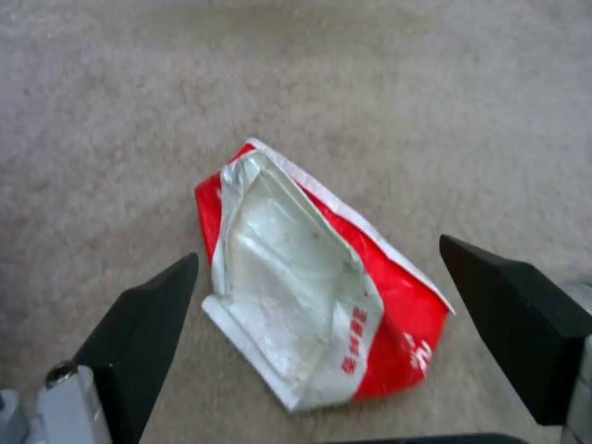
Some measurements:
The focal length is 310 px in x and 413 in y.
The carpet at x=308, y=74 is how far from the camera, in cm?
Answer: 29.0
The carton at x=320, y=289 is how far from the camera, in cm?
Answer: 16.2
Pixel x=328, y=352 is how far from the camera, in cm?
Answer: 15.7
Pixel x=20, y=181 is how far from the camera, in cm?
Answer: 19.0
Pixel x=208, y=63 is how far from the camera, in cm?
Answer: 27.0
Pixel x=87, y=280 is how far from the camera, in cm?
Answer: 17.2
